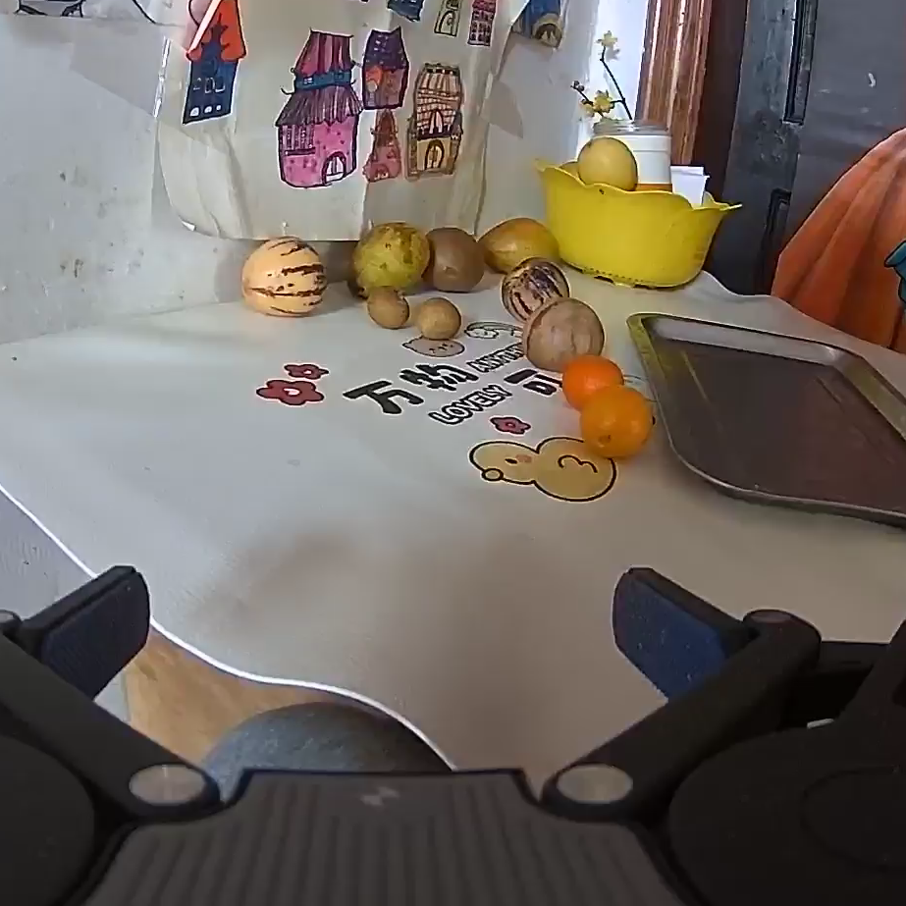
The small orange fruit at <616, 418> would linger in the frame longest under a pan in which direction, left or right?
Right

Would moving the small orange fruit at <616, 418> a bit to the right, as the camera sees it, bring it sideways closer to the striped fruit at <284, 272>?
No

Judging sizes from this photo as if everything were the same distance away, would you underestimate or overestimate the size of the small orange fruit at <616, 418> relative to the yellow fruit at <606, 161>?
Overestimate

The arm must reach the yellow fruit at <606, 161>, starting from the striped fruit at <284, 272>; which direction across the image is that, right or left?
Right

